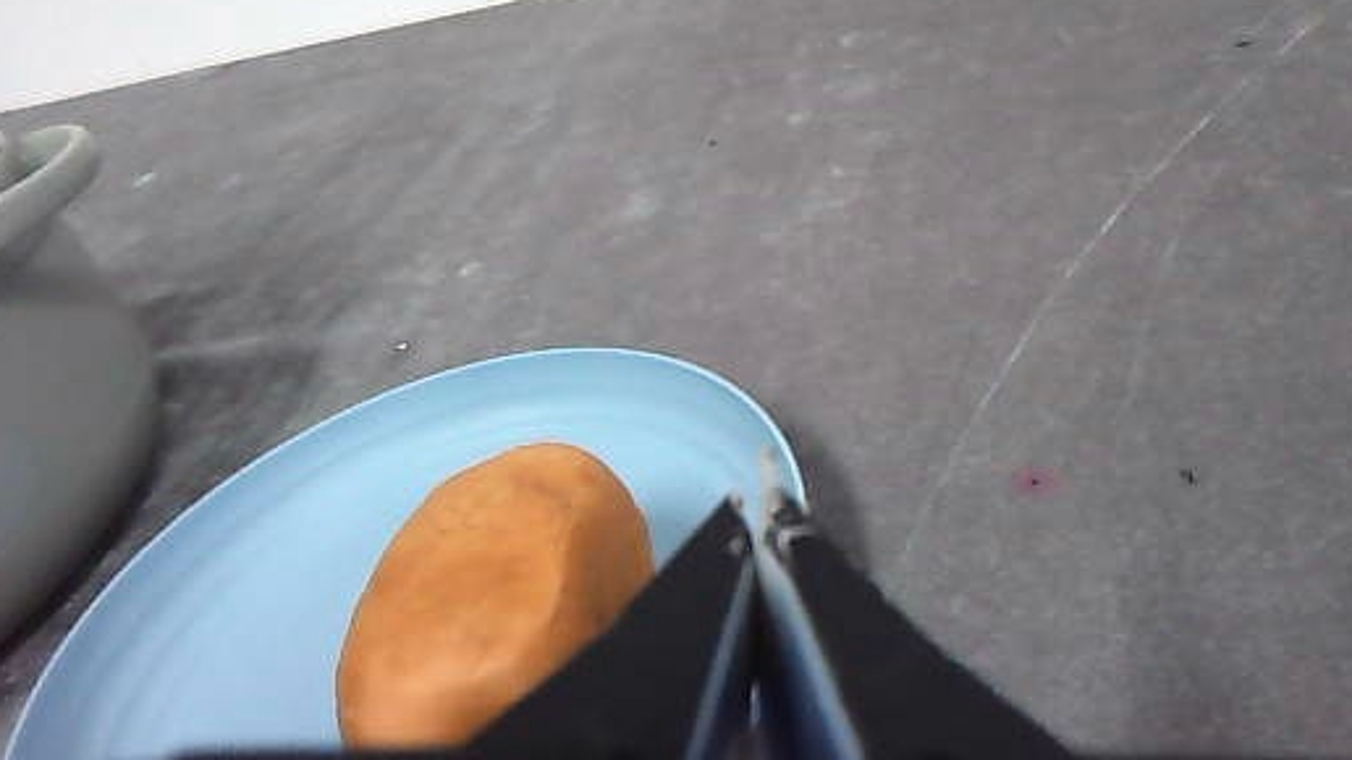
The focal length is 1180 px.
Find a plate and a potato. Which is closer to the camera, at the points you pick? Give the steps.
Plate: pixel (205, 651), depth: about 31.6 cm
Potato: pixel (520, 559), depth: about 24.3 cm
Comparison: 24.3 < 31.6
Closer: potato
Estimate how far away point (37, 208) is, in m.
0.325
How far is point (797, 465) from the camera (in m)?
0.332
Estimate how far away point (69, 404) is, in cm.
35.3
